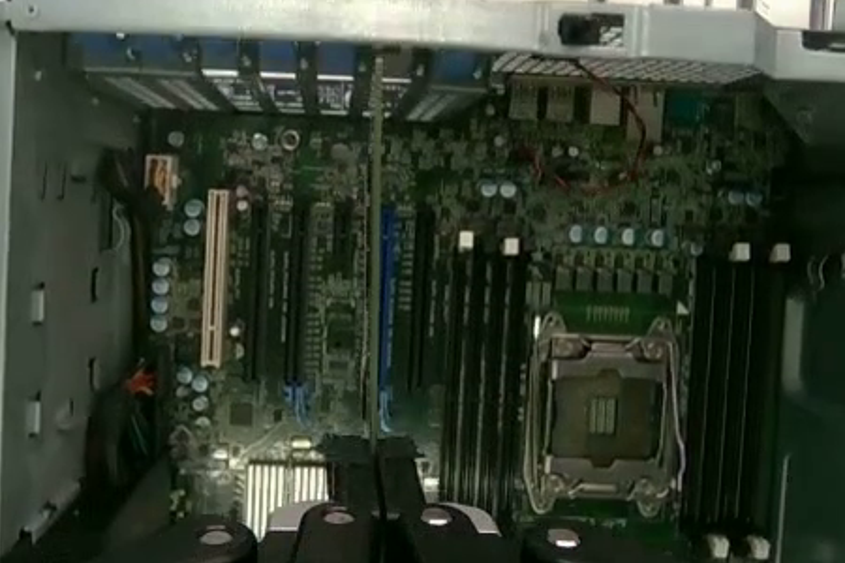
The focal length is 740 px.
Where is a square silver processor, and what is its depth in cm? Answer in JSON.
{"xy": [601, 408], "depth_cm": 37.2}
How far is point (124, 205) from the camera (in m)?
0.32
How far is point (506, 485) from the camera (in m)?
0.37
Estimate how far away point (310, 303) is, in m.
0.37
